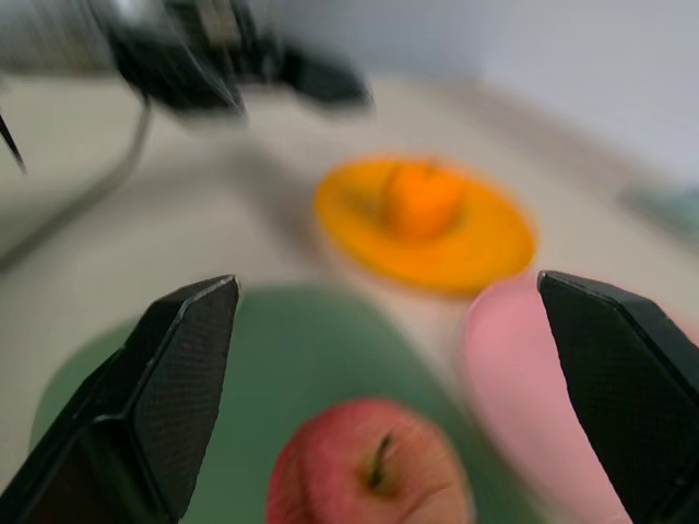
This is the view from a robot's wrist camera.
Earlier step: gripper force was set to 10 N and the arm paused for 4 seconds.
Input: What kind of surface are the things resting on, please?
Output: A pale, flat tabletop
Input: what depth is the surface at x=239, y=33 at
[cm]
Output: That's 23 centimeters.
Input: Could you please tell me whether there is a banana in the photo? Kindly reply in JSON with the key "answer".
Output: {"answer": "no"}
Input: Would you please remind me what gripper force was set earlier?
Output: The gripper force was set to 10 N.
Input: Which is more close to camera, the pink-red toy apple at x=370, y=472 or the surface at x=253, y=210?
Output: The pink-red toy apple at x=370, y=472 is nearer the lens.
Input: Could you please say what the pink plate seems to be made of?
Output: Probably plastic
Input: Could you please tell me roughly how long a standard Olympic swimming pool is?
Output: A standard Olympic swimming pool is 50 metres long.
